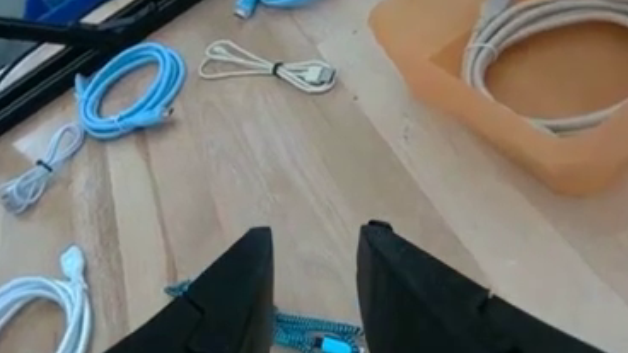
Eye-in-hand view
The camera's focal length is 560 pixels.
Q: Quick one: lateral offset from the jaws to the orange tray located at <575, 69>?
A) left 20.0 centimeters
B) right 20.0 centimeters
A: B) right 20.0 centimeters
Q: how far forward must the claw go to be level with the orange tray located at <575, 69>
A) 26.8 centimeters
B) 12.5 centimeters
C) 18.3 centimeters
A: A) 26.8 centimeters
